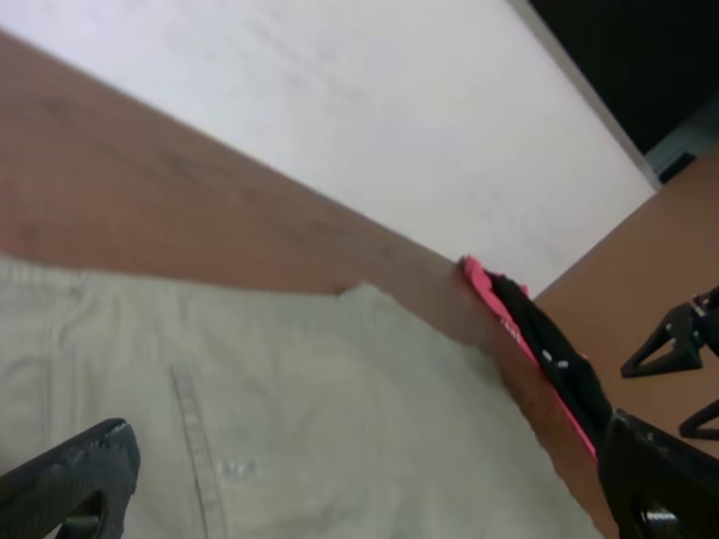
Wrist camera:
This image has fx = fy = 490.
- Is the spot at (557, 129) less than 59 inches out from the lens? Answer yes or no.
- Yes.
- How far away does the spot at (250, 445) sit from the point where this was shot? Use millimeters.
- ~314 millimeters.
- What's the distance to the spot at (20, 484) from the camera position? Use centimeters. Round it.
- ~7 centimeters.
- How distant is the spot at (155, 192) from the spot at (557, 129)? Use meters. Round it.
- ~0.63 meters.
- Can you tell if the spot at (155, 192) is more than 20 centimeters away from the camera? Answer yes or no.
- Yes.
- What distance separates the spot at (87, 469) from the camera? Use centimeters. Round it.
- ~8 centimeters.
